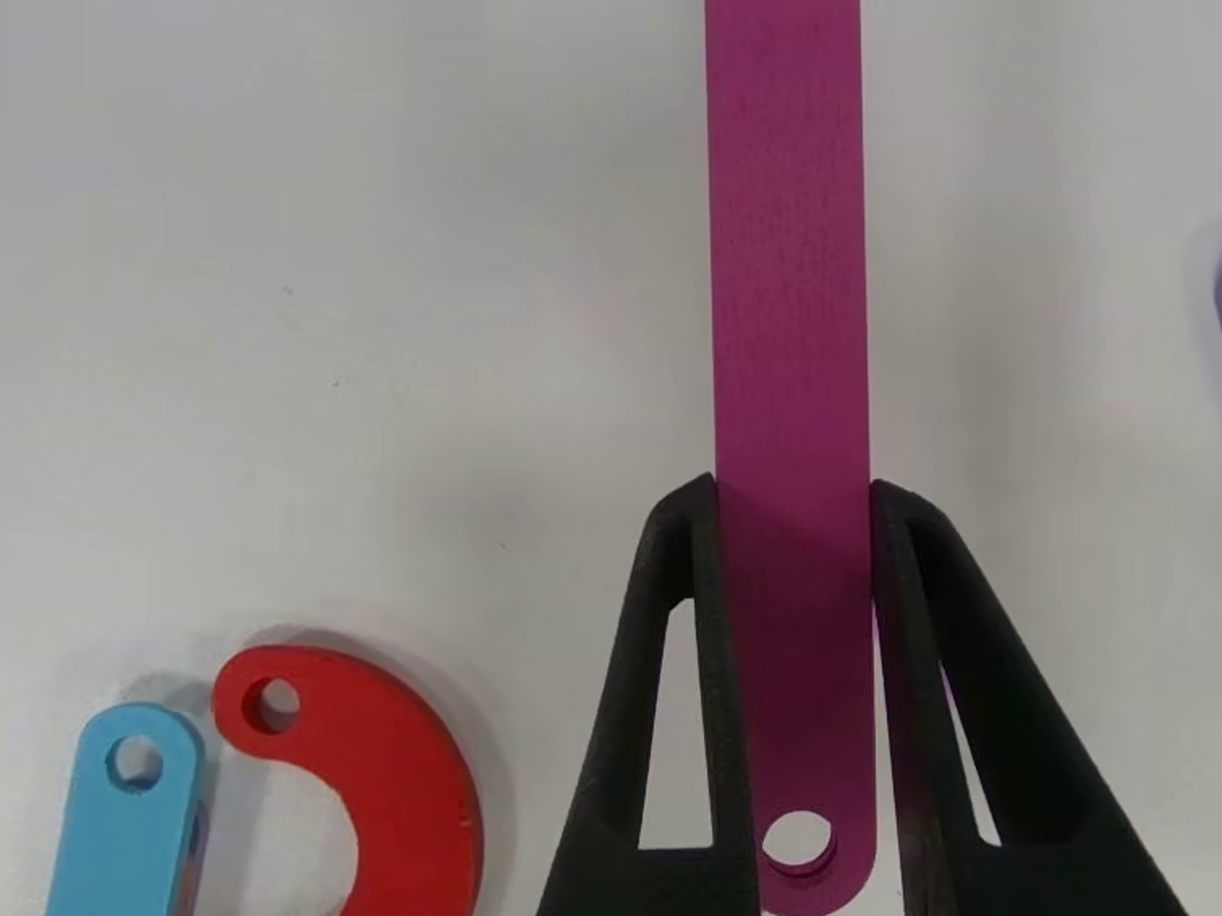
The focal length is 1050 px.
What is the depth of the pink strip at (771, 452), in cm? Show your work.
Real span ≈ 1.8 cm
Edge pixels: (714, 454), (867, 450)
Apparent span = √((867 - 714)² + (454 - 450)²) = 153 px
Depth = focal length · real span / apparent span = 1050 · 1.8 / 153 = 12.4 cm
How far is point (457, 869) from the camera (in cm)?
17.9
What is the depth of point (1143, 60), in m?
0.19
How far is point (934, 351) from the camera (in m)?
0.19
